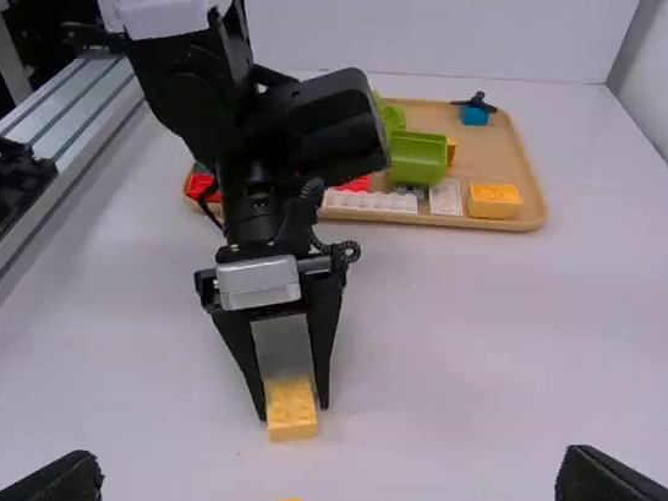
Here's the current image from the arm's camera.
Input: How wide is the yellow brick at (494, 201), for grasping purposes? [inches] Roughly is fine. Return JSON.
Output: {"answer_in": 2}
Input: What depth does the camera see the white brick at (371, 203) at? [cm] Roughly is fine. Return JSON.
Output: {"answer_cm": 48}
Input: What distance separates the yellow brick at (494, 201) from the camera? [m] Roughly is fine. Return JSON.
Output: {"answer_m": 0.47}
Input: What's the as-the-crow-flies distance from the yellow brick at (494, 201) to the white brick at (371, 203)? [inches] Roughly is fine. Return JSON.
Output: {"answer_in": 5}
